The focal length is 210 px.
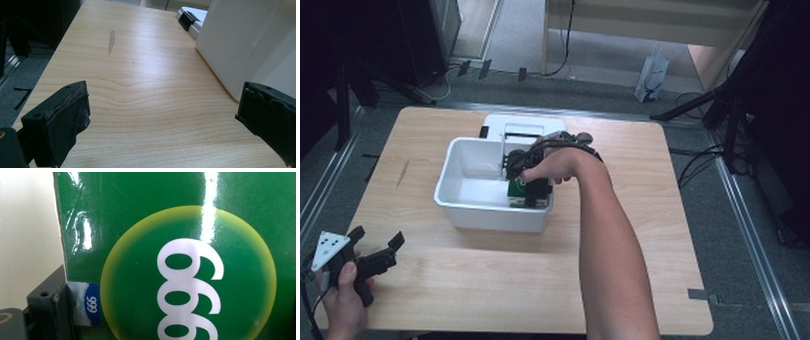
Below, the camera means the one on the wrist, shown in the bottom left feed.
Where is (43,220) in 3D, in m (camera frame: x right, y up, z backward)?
(-0.080, 0.028, -0.165)

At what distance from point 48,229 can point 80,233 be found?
118 mm

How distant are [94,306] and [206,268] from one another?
3.9cm

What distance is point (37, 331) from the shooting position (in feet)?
0.225

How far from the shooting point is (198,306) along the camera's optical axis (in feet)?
0.221

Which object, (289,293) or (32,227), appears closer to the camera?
(289,293)

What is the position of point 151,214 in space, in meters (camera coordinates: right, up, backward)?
(0.001, 0.012, -0.061)

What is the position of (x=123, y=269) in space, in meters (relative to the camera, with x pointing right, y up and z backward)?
(-0.007, -0.004, -0.066)

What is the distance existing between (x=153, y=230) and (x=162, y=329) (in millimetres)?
33

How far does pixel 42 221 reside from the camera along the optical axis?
16.5 centimetres

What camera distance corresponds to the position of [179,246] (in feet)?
0.206

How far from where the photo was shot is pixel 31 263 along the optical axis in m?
0.174

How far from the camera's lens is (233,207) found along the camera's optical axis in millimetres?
59

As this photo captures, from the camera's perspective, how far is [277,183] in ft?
0.187

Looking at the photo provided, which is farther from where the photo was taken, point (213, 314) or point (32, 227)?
point (32, 227)

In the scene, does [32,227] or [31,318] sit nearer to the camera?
[31,318]

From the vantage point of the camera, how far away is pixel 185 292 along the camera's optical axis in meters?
0.066

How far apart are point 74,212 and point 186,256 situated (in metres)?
0.036

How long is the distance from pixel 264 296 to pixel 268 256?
0.013 m

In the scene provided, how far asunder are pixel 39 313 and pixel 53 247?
0.114m

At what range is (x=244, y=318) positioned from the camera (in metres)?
0.068
